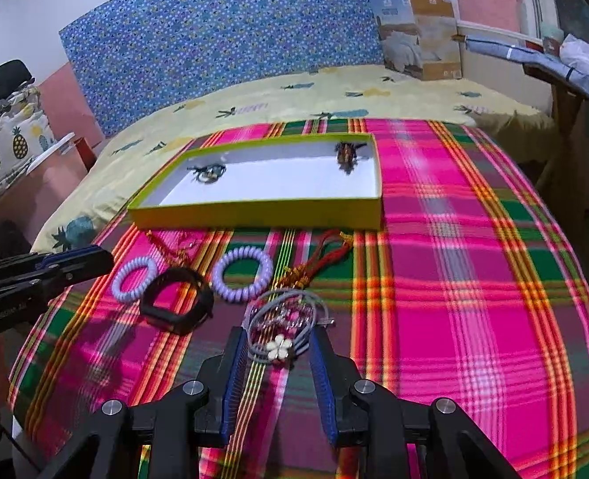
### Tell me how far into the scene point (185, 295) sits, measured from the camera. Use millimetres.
Around 210 millimetres

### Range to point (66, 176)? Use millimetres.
Around 834 millimetres

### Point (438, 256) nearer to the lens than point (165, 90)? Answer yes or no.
Yes

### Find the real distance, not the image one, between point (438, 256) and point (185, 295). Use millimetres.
Around 211 millimetres

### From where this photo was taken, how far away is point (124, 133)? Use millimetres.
Around 1159 millimetres

